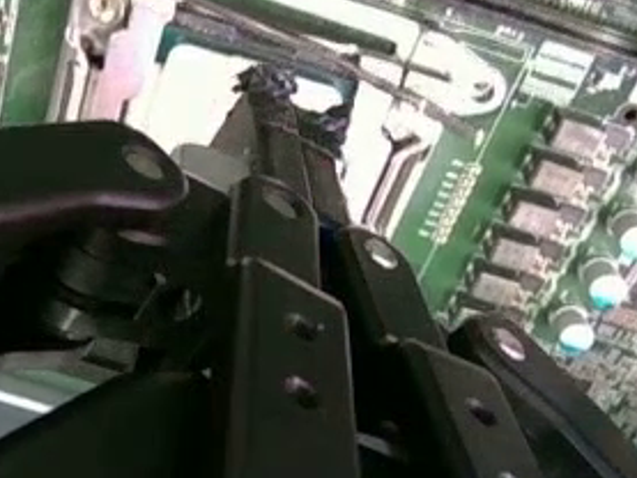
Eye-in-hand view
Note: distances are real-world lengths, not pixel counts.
Query: how far between the spot at (612, 380) and the spot at (228, 155)
Result: 138 mm
Query: Between the spot at (28, 359) and the spot at (231, 355), what's the distance?
Result: 32 mm
Query: How much distance separates the camera from the spot at (447, 205)?
Result: 215 mm
Query: Is the spot at (612, 380) more in the foreground than the spot at (19, 31)? Yes or no?
Result: No
Query: Which is nearest the camera out of the spot at (81, 270) and the spot at (228, 155)?
Result: The spot at (81, 270)
Query: Work out how far the spot at (19, 31) is from the spot at (447, 205).
Result: 104 mm
